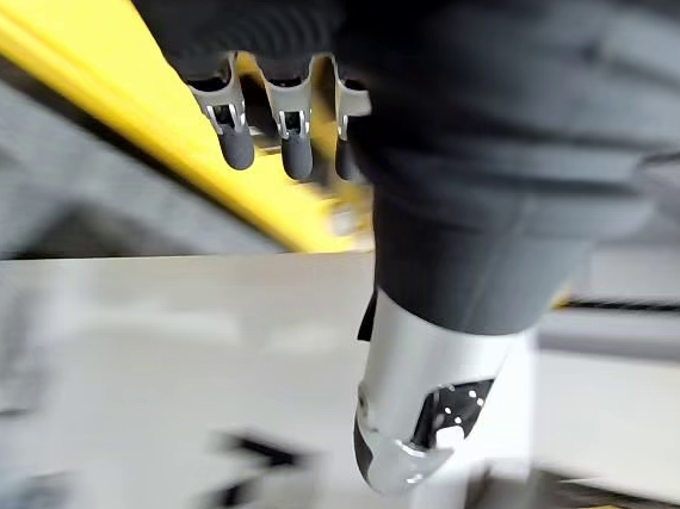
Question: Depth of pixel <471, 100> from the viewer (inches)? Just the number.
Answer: 1.9

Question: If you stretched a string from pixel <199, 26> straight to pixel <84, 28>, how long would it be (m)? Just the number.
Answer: 0.547

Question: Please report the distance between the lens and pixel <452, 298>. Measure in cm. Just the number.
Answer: 6.5

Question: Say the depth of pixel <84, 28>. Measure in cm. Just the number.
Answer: 46.0

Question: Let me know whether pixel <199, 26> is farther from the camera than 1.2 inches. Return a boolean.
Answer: True

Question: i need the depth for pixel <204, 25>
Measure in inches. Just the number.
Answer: 2.8

